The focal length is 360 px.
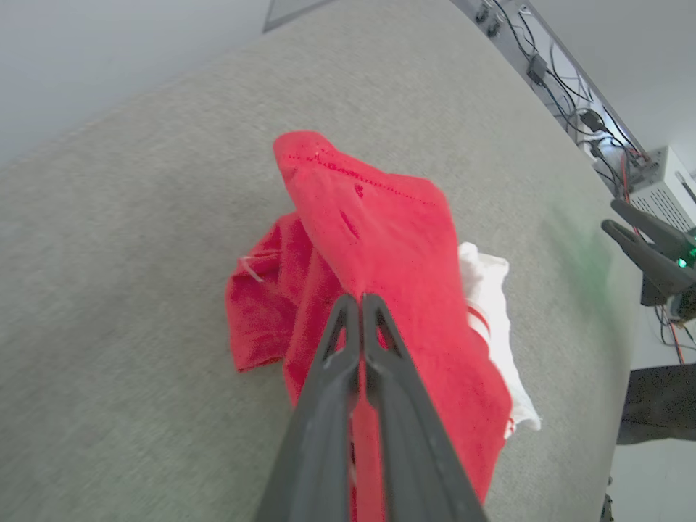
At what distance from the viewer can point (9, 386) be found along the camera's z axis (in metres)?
0.156

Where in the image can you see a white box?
(668, 189)

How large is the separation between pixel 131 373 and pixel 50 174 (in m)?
0.115

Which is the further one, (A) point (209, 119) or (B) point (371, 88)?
(B) point (371, 88)

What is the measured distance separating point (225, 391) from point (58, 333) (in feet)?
0.273

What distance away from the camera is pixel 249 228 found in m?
0.233

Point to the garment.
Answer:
[378,231]

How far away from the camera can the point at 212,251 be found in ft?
0.714

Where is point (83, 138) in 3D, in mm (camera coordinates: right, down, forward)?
(-152, -70, 204)

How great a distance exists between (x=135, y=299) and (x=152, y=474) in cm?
8.5

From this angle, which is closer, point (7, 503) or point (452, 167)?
point (7, 503)

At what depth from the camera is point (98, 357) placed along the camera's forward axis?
0.574ft

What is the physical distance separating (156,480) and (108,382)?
5.1 centimetres

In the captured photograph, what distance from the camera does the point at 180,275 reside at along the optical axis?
8.07 inches

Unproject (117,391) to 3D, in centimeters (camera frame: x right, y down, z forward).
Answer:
(-11.1, 6.2, 17.4)

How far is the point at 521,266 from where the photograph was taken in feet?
1.188

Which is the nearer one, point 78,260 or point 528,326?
point 78,260

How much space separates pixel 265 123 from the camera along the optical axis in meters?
0.264

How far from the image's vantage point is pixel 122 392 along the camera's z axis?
0.175m
